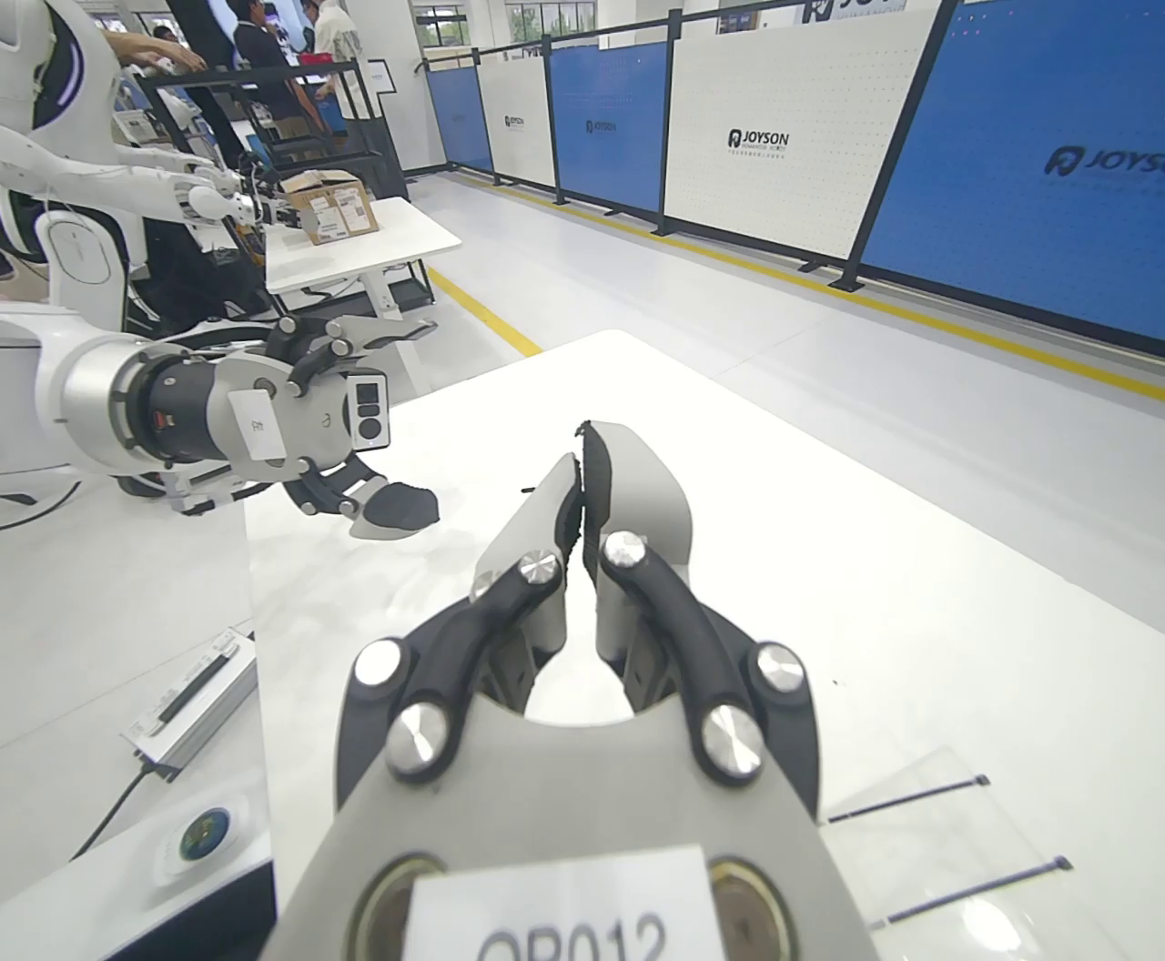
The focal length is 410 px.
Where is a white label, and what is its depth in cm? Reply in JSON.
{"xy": [252, 409], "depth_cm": 22.0}
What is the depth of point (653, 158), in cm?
261.8
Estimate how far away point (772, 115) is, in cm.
200.0
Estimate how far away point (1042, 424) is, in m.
1.313
